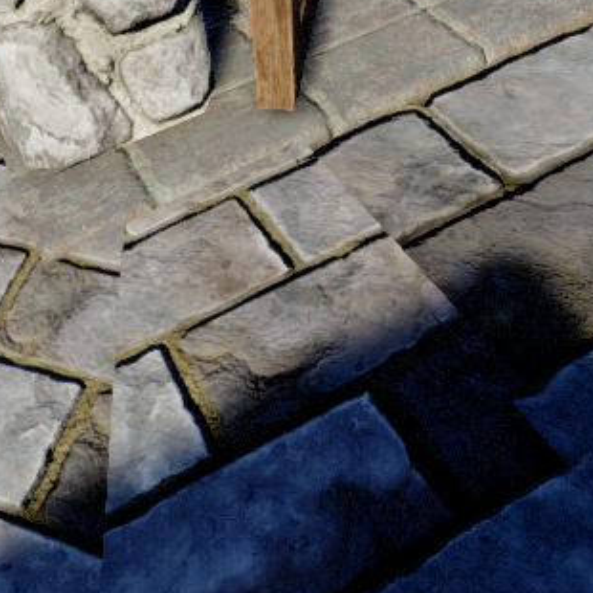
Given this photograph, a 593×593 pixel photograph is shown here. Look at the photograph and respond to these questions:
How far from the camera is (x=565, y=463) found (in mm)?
1194

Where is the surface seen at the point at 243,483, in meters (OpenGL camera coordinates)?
(-0.10, -0.32, -1.16)

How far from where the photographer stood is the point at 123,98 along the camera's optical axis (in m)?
1.53

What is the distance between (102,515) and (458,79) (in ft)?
4.71

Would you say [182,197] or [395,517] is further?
[182,197]

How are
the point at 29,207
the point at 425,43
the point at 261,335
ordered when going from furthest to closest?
the point at 425,43, the point at 29,207, the point at 261,335

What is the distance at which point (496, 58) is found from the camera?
180cm

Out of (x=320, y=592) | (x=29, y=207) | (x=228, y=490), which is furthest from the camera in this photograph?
(x=29, y=207)

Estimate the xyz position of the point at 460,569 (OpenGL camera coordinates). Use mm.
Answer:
(246, -415, -1085)

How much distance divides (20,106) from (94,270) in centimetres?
49

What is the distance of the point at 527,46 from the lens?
1823mm

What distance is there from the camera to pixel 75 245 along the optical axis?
1.45m

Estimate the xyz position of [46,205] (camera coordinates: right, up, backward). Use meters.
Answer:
(-0.64, 0.23, -1.49)

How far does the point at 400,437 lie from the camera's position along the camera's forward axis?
1213 mm

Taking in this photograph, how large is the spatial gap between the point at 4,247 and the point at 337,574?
104 cm

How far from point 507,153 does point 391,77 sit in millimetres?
390

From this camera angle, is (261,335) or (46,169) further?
(46,169)

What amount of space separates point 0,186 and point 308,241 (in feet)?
2.80

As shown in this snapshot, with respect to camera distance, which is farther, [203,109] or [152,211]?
[203,109]

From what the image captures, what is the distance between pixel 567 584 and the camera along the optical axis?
3.54 ft

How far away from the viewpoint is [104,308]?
1.37 metres

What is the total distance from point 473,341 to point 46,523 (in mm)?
891

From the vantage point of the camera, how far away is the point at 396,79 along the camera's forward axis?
171cm
